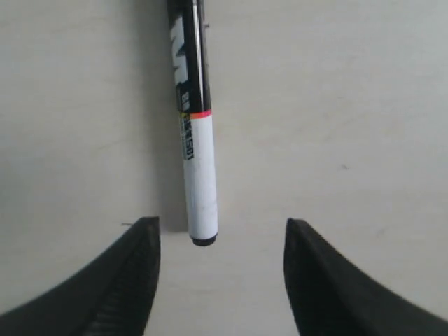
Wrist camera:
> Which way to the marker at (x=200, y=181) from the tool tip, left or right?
Left, as far as I can tell.
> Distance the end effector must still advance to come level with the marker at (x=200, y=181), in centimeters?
Still 4.2 centimeters.
